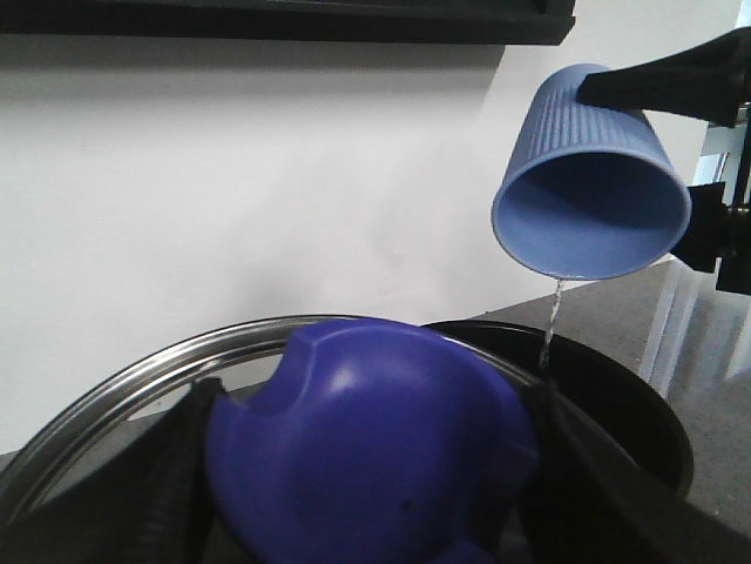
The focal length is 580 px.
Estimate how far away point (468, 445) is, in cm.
11.2
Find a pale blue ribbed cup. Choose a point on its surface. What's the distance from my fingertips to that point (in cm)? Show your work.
Where the fingertips would meet: at (374, 423), depth ≈ 11.6 cm
Pale blue ribbed cup: at (593, 202), depth ≈ 31.3 cm
Forward = object depth - fingertip depth = 31.3 - 11.6 = 19.7 cm
Right of the fingertips ≈ 11.7 cm
Down from the fingertips ≈ -6.3 cm
Straight-line distance = √(forward² + right² + down²) = √(19.7² + 11.7² + (-6.3)²) = 23.8 cm
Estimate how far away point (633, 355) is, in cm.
62.6
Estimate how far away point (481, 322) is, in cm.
38.4
